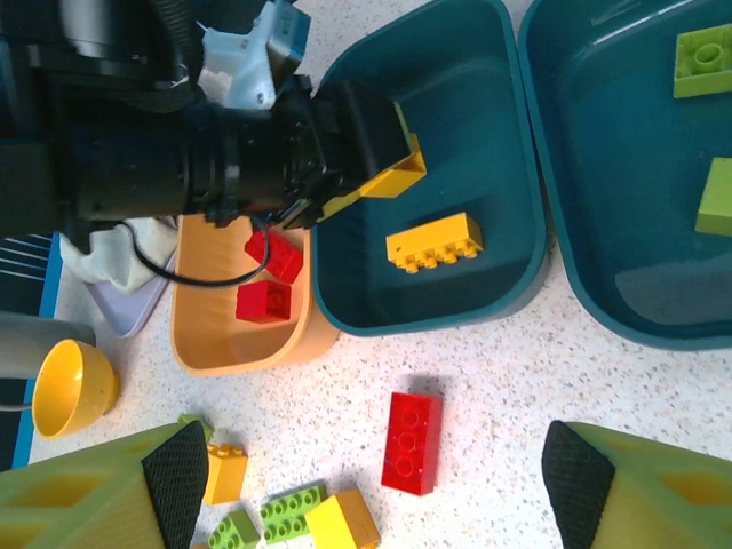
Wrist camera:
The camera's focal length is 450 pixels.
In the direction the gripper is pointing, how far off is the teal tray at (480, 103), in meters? 0.318 m
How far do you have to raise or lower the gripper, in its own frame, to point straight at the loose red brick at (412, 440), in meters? down 0.161 m
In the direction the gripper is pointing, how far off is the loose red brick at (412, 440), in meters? 0.156 m
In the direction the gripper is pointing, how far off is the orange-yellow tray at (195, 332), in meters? 0.285 m
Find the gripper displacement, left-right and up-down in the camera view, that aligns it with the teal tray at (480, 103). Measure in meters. right 0.089 m and up 0.040 m
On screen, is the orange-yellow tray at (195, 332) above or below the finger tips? above
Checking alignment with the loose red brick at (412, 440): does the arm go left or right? right
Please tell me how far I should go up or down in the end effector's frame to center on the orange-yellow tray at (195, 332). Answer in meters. down 0.158 m
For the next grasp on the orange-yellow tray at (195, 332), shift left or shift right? left
